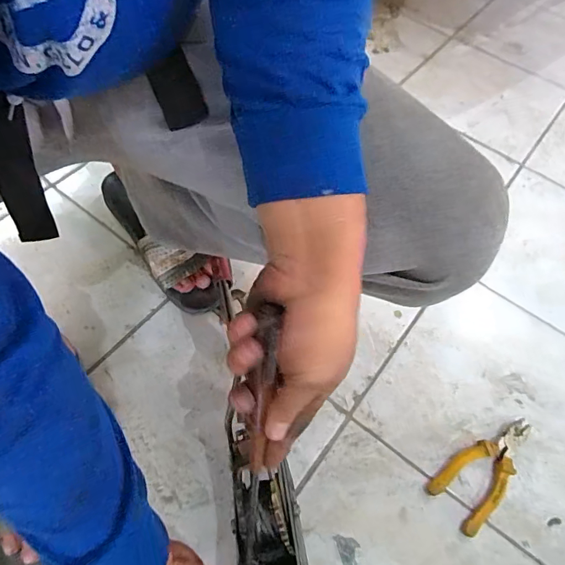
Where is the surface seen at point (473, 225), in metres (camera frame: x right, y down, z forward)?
(0.126, -0.038, 0.283)

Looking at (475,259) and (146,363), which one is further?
(146,363)

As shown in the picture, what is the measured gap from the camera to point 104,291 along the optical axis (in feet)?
2.04

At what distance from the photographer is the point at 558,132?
87.9cm

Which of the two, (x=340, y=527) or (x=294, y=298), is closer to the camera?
(x=294, y=298)

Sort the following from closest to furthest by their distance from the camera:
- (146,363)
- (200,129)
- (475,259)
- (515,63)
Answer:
(475,259)
(200,129)
(146,363)
(515,63)

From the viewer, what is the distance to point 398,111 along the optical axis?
30.3 cm

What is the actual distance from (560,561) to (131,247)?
27.55 inches

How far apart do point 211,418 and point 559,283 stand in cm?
58.5

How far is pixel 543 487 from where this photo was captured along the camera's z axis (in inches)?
21.14

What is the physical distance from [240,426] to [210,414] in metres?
0.09

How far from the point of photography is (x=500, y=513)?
519 millimetres

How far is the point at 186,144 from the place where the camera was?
13.87 inches

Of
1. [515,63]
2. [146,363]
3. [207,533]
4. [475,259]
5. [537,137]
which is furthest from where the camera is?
[515,63]

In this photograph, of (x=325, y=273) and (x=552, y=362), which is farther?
(x=552, y=362)

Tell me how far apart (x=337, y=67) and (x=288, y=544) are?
39.3 cm

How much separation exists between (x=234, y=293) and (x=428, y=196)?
0.36 meters

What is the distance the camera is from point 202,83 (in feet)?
1.08

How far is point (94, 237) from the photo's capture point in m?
0.68

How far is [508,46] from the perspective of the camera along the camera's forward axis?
1.04 meters

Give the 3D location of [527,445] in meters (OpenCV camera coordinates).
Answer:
(0.320, 0.213, 0.561)

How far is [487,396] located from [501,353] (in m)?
0.07

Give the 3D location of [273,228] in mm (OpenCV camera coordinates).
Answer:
(-5, -35, 274)
